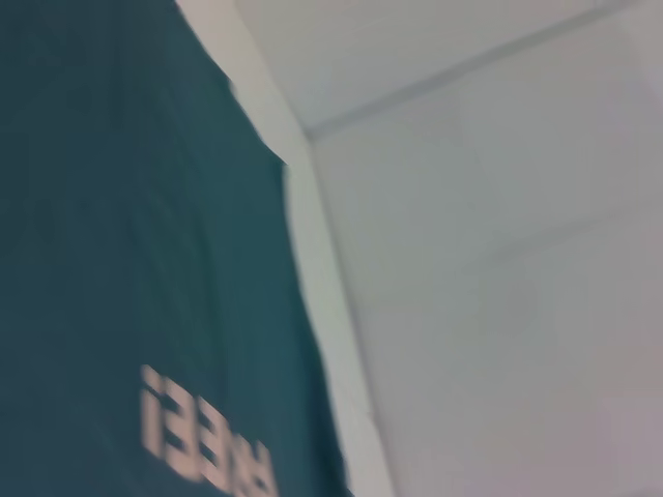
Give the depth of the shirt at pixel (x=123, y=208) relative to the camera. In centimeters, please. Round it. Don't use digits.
forty centimetres
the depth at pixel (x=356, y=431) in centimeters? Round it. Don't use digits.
eighty-one centimetres
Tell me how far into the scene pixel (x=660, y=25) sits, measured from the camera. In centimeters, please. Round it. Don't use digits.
one hundred six centimetres
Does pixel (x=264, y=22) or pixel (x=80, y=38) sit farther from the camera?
pixel (x=264, y=22)
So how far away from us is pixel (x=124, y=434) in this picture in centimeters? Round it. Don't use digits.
thirty-two centimetres
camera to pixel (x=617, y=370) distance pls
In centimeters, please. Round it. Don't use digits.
eighty-six centimetres
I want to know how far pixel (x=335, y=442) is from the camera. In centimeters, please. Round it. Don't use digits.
sixty-three centimetres
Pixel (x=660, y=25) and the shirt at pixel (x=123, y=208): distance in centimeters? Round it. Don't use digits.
one hundred two centimetres
